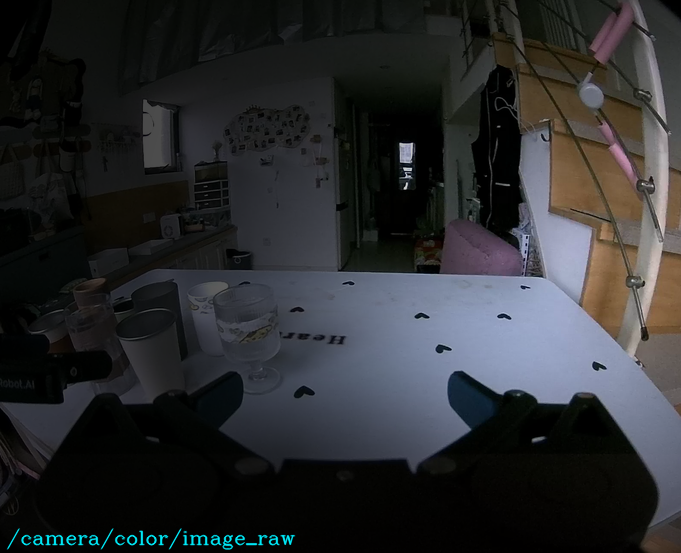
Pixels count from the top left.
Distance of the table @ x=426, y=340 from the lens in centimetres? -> 45 centimetres
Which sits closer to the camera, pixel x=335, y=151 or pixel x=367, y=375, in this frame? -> Pixel x=367, y=375
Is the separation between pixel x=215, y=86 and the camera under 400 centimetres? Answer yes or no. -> Yes
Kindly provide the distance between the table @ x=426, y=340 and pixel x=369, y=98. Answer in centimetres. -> 353 centimetres
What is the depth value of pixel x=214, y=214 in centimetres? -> 288 centimetres
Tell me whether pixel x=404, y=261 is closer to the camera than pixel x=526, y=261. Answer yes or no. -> No
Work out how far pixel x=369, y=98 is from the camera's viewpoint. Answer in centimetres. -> 325 centimetres
